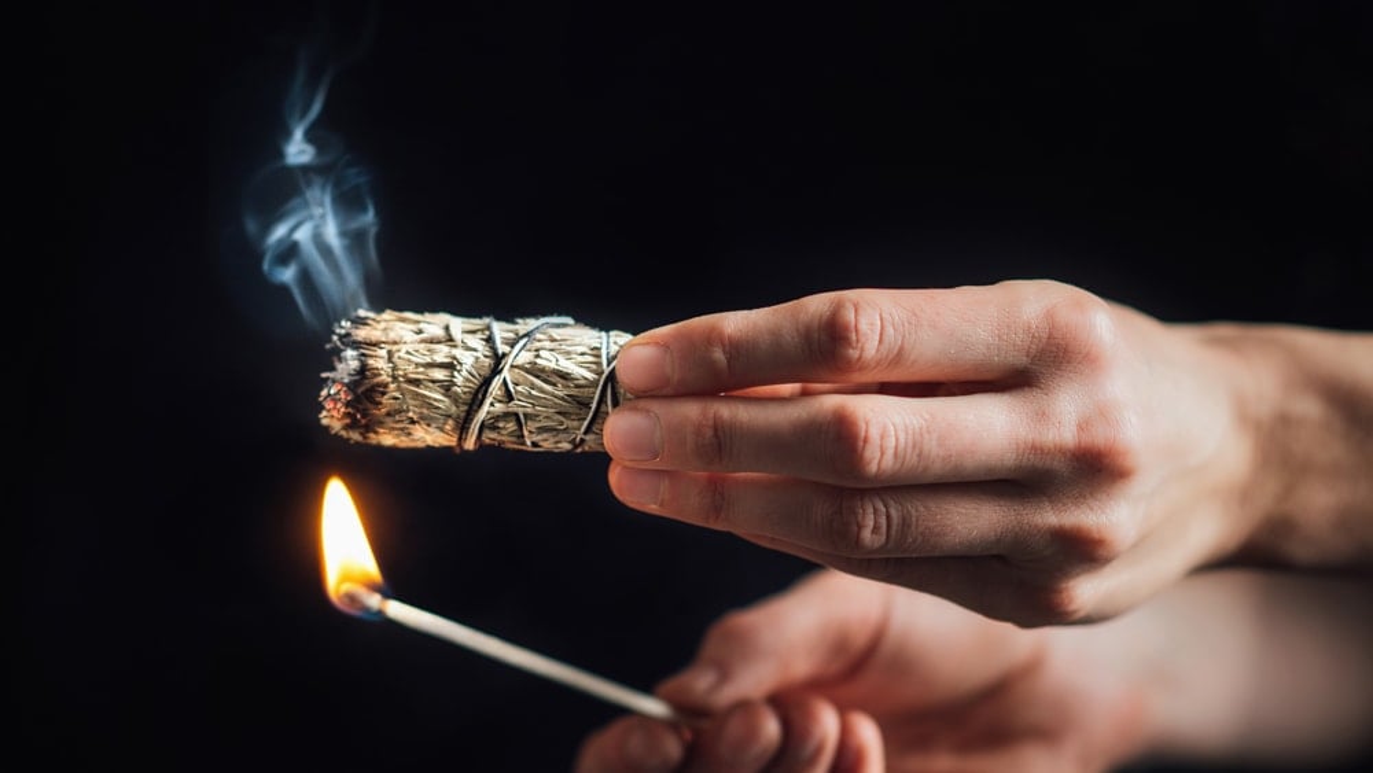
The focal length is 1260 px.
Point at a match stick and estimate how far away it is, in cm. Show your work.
Position in the image: (504, 651)
Edge pixels: (339, 588), (683, 720)
Apparent size = sqrt((683 - 339)^2 + (720 - 588)^2) = 368 px
Real size ≈ 6.9 cm
Depth = focal length * real size / apparent size = 1260 * 6.9 / 368 = 23.6 cm
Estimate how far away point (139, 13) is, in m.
0.29
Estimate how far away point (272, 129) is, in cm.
30.1
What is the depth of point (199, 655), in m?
0.33
